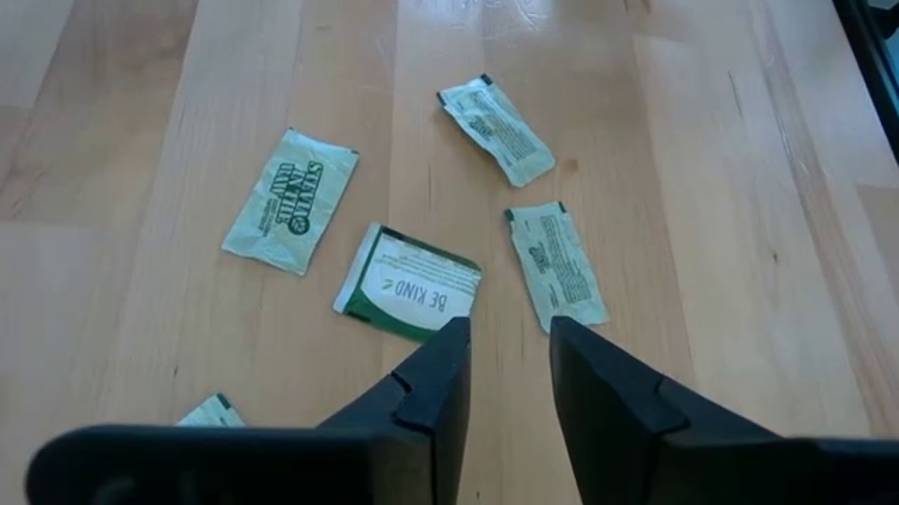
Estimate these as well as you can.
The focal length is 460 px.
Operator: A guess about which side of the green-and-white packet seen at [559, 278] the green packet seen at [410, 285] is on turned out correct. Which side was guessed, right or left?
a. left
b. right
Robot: a.
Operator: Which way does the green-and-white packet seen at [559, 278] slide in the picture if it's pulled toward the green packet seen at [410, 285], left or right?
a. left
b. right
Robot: a.
